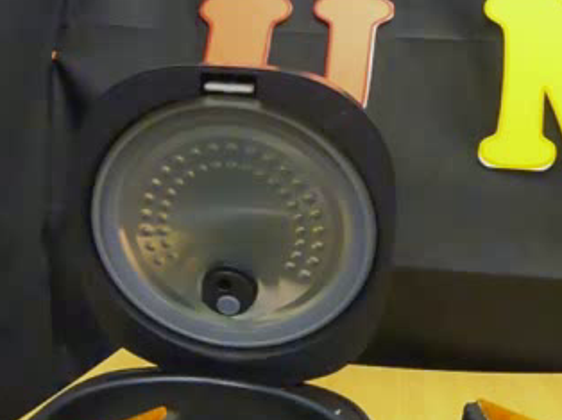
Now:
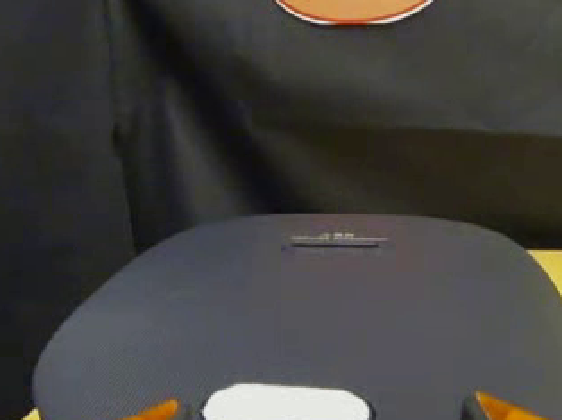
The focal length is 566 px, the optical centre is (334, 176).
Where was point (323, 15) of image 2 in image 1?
hidden
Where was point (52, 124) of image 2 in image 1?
out of view
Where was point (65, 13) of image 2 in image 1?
[11, 107]
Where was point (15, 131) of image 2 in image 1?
out of view
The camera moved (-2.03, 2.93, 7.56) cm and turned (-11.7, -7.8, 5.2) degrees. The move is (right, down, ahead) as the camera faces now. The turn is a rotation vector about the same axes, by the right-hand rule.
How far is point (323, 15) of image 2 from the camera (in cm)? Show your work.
Same point in image 1: hidden, so can't triangulate
Depth by eye: about 76.0 cm
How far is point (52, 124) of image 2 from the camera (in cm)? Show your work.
Same point in image 1: out of view, so can't triangulate
Depth by eye: about 79.1 cm
